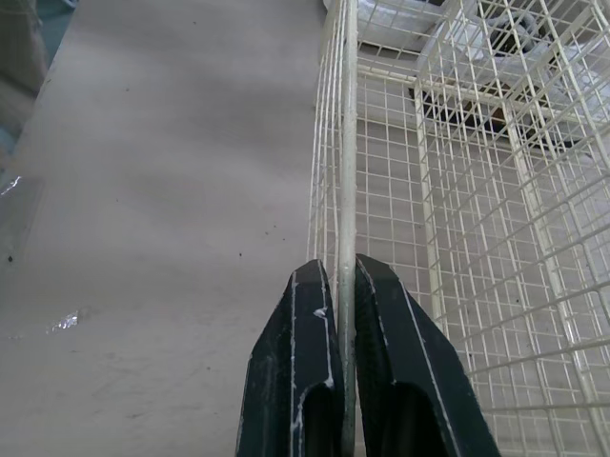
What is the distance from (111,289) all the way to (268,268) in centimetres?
7.4

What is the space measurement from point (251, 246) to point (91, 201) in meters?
0.08

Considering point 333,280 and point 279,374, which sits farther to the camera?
point 333,280

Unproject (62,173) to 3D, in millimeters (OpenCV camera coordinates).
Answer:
(-126, -30, 191)

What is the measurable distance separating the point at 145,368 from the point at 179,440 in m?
0.03

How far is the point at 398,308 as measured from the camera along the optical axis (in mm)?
70

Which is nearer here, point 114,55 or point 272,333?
point 272,333

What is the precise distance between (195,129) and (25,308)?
0.12m

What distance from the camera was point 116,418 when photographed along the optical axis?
0.487ft

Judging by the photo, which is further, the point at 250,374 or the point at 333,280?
the point at 333,280

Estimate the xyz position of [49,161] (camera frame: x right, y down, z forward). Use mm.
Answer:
(-134, -37, 193)

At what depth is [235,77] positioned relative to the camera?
245mm

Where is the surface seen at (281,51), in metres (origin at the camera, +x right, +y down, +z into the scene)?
(-0.018, -0.129, 0.264)

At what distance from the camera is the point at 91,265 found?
0.17 m

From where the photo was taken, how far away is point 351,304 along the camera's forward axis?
0.262ft

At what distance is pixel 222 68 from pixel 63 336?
184 millimetres

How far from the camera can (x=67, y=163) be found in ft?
0.64

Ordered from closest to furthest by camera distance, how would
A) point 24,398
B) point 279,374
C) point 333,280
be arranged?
1. point 279,374
2. point 333,280
3. point 24,398

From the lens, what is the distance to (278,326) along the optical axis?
0.224ft

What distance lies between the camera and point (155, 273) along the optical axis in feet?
0.59

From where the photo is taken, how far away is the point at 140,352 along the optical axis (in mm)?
161

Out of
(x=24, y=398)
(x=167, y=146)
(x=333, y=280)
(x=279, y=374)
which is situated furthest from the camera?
(x=167, y=146)

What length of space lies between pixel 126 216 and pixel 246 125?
0.293 ft
